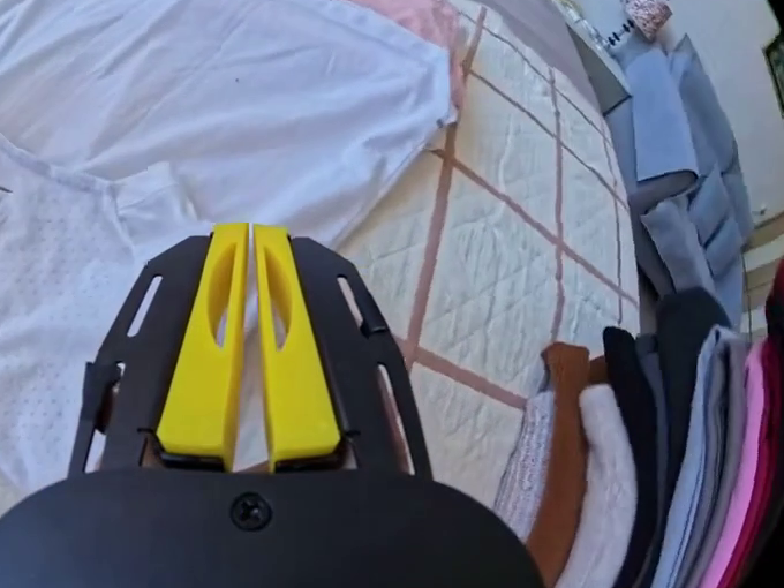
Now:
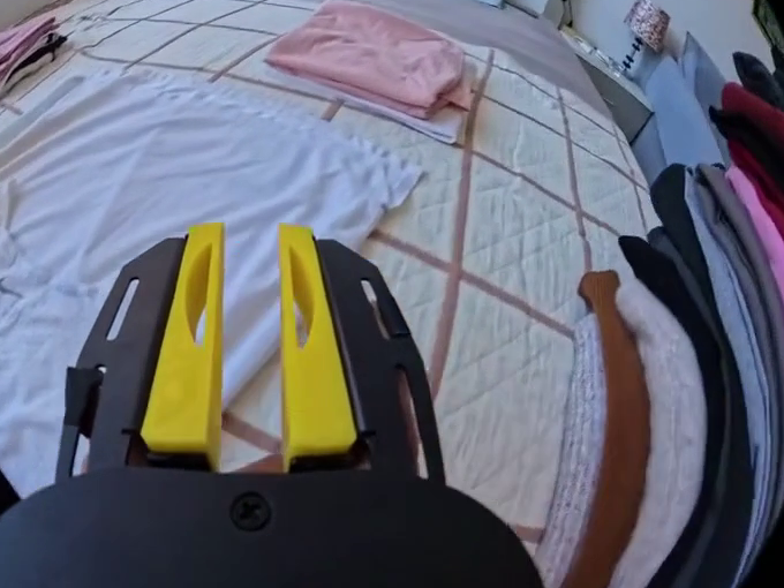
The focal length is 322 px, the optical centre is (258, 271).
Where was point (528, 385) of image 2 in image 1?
[465, 472]
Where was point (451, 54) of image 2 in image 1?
[443, 17]
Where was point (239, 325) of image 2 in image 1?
hidden
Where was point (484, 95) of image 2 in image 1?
[472, 70]
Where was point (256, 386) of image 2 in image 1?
hidden
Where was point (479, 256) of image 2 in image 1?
[441, 324]
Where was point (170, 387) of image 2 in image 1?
moved
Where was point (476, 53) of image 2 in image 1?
[466, 10]
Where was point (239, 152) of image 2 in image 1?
[134, 163]
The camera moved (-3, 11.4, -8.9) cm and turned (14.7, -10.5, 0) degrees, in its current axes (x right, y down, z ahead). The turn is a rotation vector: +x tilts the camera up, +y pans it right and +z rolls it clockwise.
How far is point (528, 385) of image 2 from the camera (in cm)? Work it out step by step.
Same point in image 1: (465, 472)
Lens distortion: too large to triangulate
Estimated depth ≈ 21.3 cm
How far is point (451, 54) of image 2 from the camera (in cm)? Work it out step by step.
Same point in image 1: (443, 17)
Lens distortion: too large to triangulate
Estimated depth ≈ 39.2 cm
